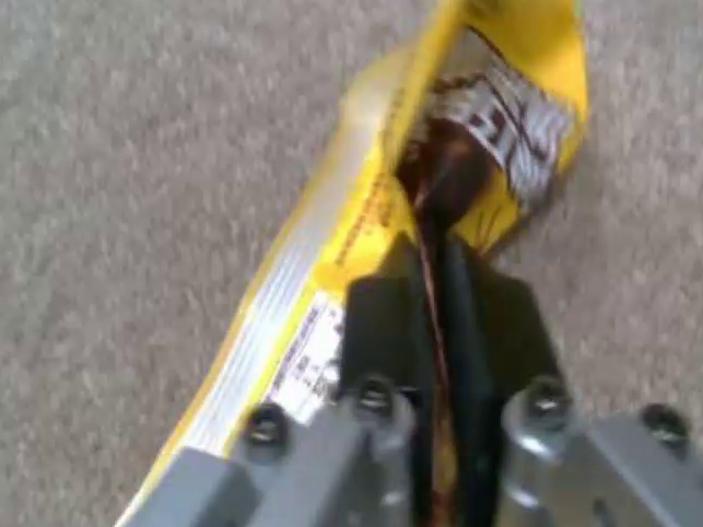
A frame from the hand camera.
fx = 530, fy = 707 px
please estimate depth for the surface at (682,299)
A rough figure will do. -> 5 inches.
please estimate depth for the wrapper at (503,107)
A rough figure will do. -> 5 inches.
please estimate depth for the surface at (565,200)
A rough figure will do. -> 5 inches.
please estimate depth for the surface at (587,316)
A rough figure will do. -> 5 inches.
